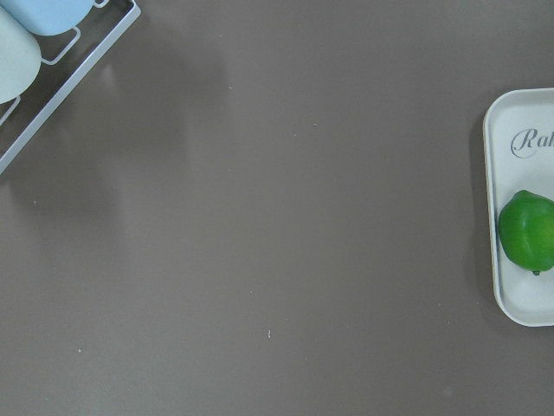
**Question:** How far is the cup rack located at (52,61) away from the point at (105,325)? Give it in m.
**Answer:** 0.260 m

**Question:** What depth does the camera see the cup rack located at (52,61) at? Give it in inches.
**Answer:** 15.2 in

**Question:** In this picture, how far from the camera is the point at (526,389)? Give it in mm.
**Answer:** 382 mm

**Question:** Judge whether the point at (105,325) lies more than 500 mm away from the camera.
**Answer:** No

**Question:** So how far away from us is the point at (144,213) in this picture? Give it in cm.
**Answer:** 39.2 cm

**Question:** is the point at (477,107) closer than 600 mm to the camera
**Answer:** Yes

